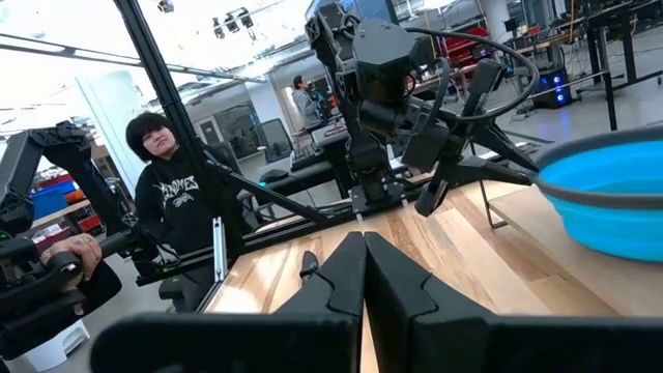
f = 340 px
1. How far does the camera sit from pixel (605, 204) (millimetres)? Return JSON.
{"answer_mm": 272}
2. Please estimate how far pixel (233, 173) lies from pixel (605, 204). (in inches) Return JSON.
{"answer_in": 27.2}
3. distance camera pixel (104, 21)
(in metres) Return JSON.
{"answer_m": 3.548}
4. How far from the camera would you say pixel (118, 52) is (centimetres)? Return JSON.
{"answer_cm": 372.1}
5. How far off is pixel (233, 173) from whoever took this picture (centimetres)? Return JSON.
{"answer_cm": 79.3}
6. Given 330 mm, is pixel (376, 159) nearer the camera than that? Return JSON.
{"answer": false}
